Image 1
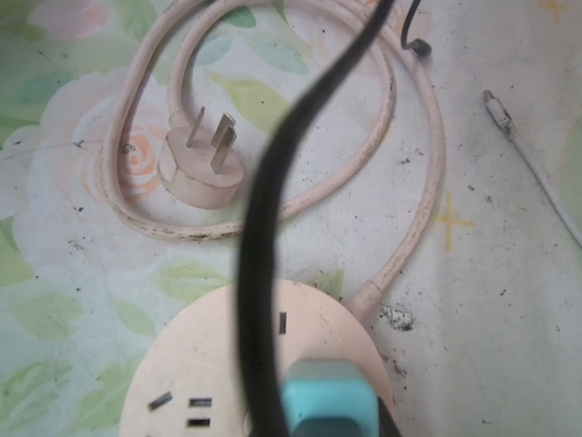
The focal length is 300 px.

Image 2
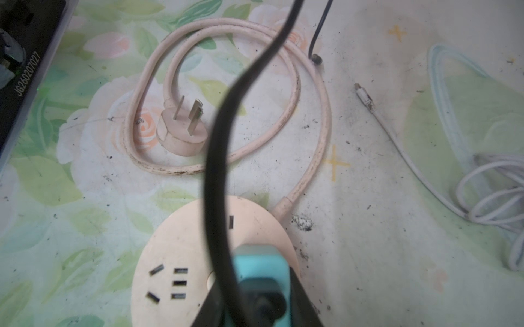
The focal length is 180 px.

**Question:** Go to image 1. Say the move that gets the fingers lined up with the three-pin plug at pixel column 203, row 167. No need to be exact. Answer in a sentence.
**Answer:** The planar move that aligns the end effector with the three-pin plug at pixel column 203, row 167 is 5 cm left and 6 cm up.

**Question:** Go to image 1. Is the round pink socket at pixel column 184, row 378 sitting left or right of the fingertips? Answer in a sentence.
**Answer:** The round pink socket at pixel column 184, row 378 is positioned to the gripper's left.

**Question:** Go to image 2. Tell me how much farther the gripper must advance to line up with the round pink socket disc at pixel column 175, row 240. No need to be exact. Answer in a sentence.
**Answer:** Along where the gripper points, the separation between its tips and the round pink socket disc at pixel column 175, row 240 is 2 cm.

